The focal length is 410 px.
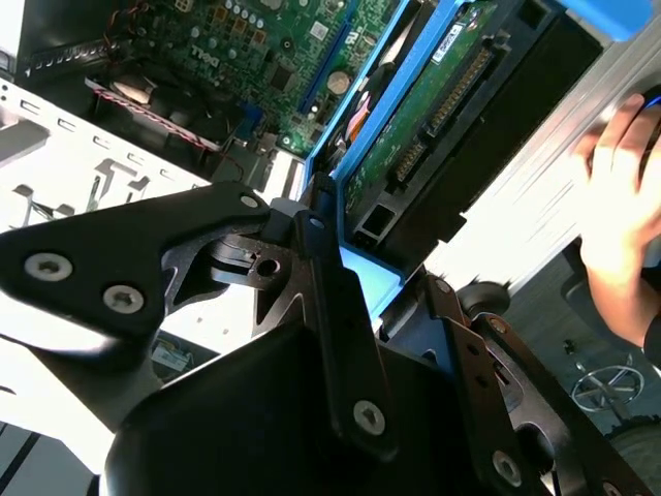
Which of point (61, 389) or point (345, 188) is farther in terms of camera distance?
point (345, 188)

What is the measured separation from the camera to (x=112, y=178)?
0.446 metres

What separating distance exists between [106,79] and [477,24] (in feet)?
0.841

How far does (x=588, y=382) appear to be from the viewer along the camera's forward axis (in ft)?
5.434

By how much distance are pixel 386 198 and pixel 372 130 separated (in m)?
0.035

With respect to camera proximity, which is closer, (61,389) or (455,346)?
(61,389)

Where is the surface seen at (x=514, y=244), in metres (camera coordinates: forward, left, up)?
(0.490, -0.224, 0.002)

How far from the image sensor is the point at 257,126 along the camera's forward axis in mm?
396

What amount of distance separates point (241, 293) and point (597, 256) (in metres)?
0.438

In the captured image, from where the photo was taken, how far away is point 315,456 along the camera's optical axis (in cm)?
6.3

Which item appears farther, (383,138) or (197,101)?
(197,101)

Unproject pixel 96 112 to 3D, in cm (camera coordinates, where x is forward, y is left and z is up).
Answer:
(26.0, 14.9, 8.6)

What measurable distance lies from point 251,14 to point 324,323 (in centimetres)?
34.8

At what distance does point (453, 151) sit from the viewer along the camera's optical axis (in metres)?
0.114

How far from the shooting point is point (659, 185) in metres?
0.363

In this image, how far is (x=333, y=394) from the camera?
0.067 m

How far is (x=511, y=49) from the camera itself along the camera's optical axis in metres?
0.100

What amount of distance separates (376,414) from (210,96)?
1.091ft

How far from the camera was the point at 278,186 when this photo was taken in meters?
0.351

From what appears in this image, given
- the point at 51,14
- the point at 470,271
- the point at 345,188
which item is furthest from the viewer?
the point at 470,271

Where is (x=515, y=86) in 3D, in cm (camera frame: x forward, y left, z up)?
(10.3, -4.8, 4.1)

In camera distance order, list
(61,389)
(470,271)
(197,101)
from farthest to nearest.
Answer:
(470,271) → (197,101) → (61,389)

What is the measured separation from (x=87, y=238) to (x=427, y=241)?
0.094 m
